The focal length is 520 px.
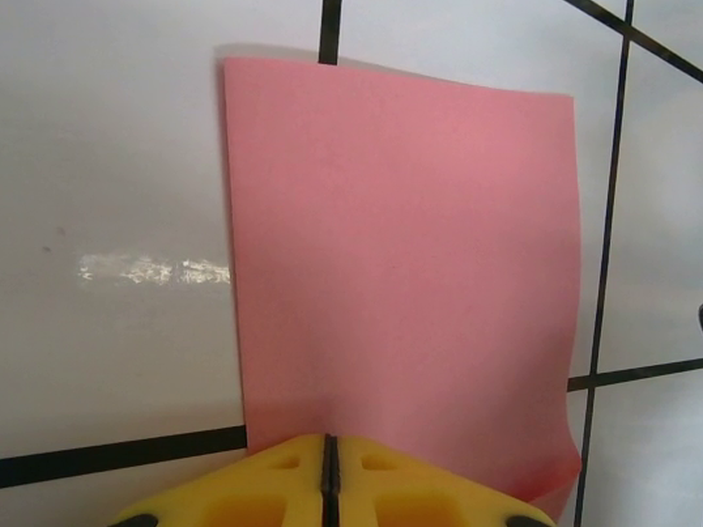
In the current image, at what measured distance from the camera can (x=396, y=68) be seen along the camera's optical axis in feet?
0.327

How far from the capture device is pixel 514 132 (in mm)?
122

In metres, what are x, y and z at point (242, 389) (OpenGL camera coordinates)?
(-0.018, -0.021, -0.084)

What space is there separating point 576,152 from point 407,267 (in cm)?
6.6

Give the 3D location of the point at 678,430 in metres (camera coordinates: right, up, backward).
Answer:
(0.119, -0.061, -0.192)

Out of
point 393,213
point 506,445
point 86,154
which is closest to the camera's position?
point 86,154

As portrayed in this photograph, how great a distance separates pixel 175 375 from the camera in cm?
7.7

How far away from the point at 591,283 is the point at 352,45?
0.320ft

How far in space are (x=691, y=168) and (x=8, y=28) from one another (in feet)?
0.654

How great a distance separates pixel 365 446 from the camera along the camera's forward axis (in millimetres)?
84

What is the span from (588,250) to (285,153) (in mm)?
98

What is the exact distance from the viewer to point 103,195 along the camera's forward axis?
0.229 ft

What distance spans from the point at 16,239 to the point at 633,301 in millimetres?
165

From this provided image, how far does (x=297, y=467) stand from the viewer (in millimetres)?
77

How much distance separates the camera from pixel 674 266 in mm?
180

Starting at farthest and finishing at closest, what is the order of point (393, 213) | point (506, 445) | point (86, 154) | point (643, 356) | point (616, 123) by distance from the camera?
point (643, 356), point (616, 123), point (506, 445), point (393, 213), point (86, 154)

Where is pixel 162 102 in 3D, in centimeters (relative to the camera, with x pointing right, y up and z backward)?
(-2.7, 2.3, -7.4)

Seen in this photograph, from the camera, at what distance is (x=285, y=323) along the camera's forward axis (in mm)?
89

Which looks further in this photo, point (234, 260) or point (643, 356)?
point (643, 356)

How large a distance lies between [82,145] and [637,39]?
6.07 inches

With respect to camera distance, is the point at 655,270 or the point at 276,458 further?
the point at 655,270

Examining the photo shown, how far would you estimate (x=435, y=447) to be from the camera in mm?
114
